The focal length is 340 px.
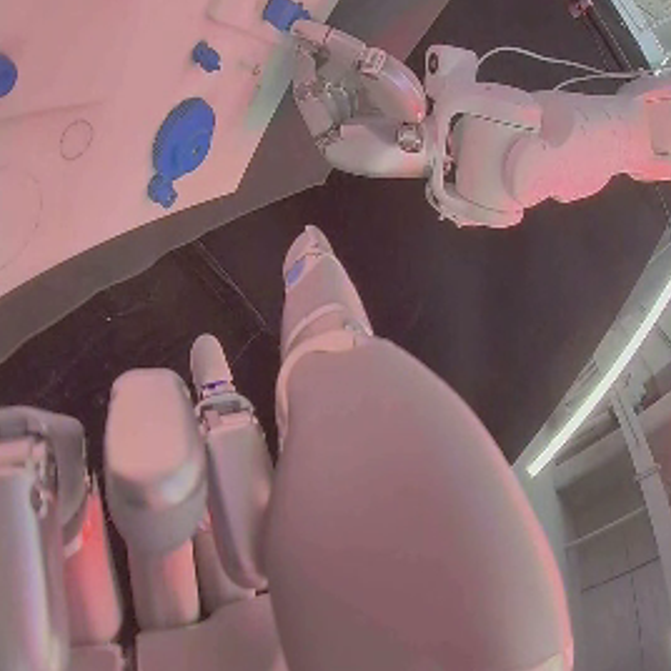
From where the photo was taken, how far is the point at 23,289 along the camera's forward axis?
0.589 ft

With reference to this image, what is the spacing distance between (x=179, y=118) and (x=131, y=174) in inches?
1.99

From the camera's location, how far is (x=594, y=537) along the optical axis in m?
2.08

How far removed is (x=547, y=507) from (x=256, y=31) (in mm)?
2848

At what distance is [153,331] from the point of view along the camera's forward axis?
0.68 meters

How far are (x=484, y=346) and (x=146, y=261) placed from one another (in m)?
1.06

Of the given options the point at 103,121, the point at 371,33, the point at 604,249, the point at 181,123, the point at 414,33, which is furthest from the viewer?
the point at 604,249

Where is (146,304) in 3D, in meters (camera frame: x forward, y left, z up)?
(0.678, 0.416, 0.065)

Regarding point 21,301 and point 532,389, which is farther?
point 532,389

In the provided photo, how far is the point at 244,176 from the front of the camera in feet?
1.37

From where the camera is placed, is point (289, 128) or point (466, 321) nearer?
point (289, 128)

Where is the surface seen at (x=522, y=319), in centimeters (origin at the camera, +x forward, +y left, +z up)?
(109.0, -65.0, 5.9)

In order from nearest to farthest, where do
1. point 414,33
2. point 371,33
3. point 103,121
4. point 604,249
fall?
point 103,121 < point 371,33 < point 414,33 < point 604,249

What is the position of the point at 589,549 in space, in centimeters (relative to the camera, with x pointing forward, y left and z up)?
(209.5, -212.4, -131.5)

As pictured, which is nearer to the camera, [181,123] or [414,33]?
[181,123]

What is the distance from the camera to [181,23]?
17.3 centimetres

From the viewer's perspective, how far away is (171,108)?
0.22 m

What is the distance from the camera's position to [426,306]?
1.08 m

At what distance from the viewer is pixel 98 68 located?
5.37 inches

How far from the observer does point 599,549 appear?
6.704 feet

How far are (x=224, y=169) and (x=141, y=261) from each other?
12.4 cm

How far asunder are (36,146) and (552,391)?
1447 mm

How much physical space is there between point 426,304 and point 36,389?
1.08m
